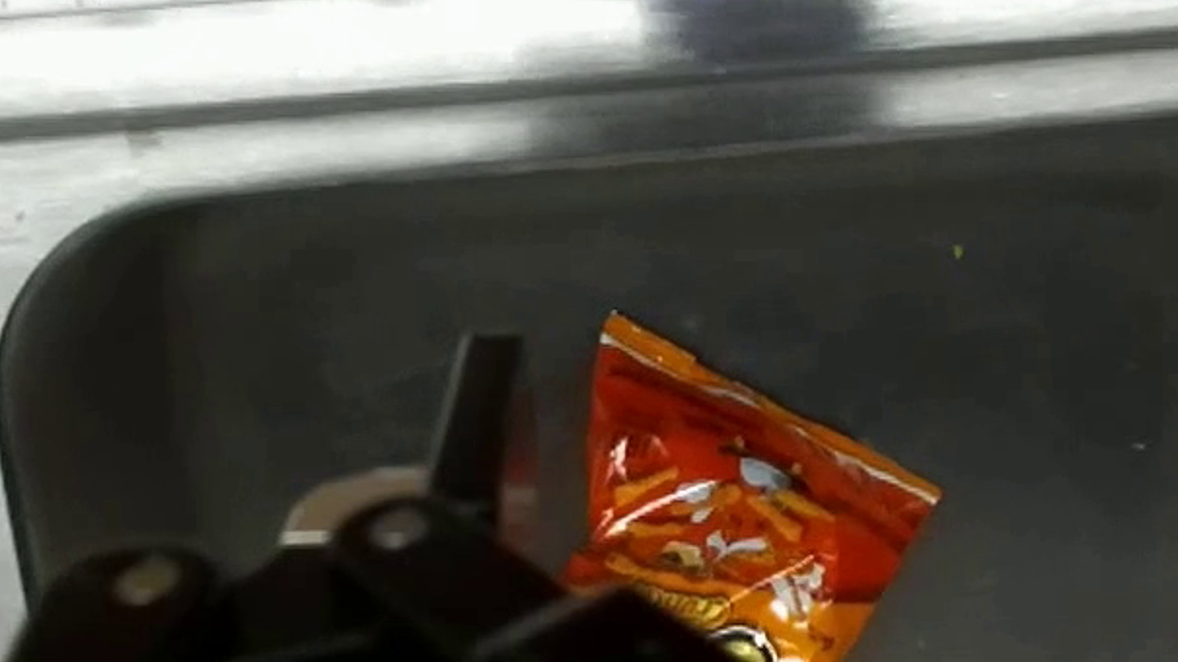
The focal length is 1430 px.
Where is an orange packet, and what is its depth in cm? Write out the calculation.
Position in the image: (758, 513)
Edge pixels: (586, 444), (876, 599)
Apparent size = sqrt((876 - 586)^2 + (599 - 444)^2) = 329 px
True size ≈ 10.8 cm
Distance = focal length * true size / apparent size = 1430 * 10.8 / 329 = 46.9 cm
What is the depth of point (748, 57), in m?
0.29
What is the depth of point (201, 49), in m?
0.29
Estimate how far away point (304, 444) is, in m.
0.44
